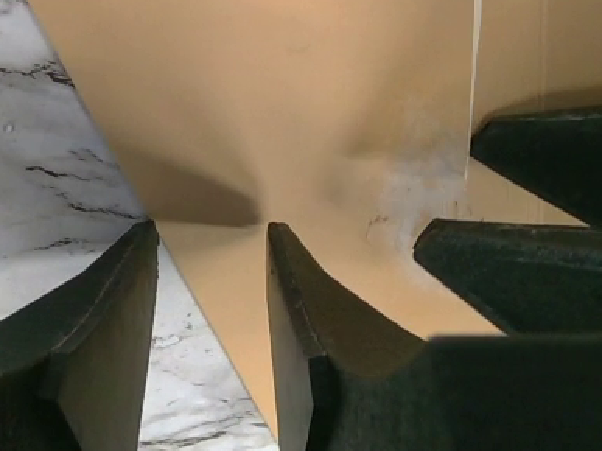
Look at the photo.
is the envelope seen at 290,6 on the gripper's right side
(a) Yes
(b) No
=> a
With 1 cm more along my pointing direction, would I still be short of the envelope seen at 290,6?
(a) No
(b) Yes
=> b
